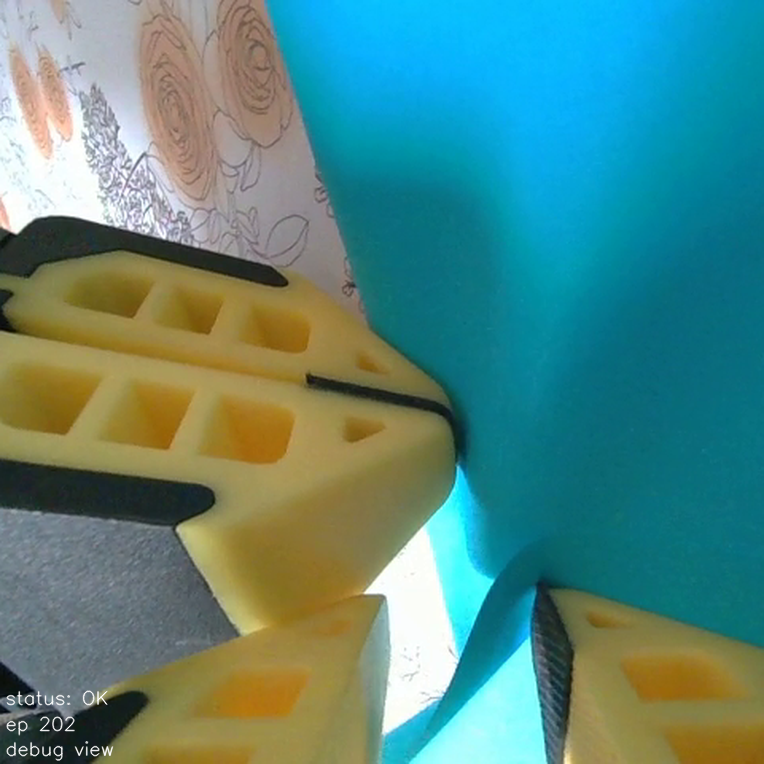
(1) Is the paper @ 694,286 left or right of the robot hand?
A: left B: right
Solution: B: right
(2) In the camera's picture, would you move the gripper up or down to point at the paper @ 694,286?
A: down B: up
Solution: B: up
